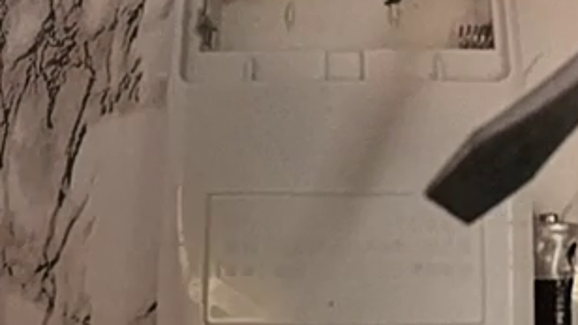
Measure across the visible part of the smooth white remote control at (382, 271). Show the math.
Physical size: about 5.1 cm
Edge pixels: (162, 271), (532, 271)
Size in the image = 532 - 162 = 370 px
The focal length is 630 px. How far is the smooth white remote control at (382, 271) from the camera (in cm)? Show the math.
Depth = focal length * physical size / size in the image = 630 * 5.1 / 370 = 8.7 cm
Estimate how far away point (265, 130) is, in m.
0.087
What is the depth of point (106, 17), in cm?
12.3
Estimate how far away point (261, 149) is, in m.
0.087
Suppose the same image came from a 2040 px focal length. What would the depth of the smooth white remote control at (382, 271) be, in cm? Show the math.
Depth = focal length * physical size / size in the image = 2040 * 5.1 / 370 = 28.1 cm
